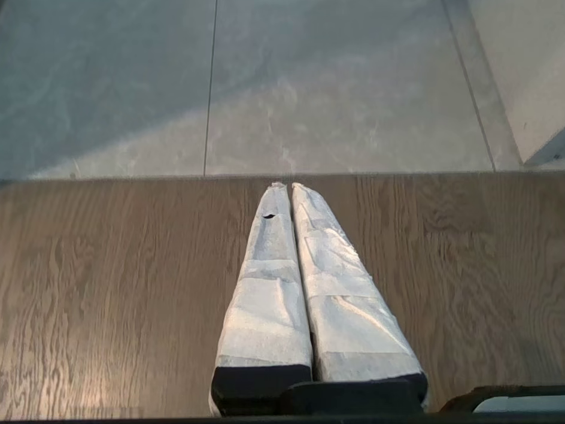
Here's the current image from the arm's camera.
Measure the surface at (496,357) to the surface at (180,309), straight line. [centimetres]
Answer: roughly 57 centimetres
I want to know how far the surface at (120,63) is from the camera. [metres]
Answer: I'd estimate 0.98 metres.
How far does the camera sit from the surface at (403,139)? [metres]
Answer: Roughly 0.89 metres from the viewpoint.
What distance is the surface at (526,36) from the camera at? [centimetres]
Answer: Roughly 85 centimetres from the viewpoint.
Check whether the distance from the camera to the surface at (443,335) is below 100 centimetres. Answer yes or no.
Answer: Yes
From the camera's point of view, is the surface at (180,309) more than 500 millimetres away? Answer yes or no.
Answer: Yes
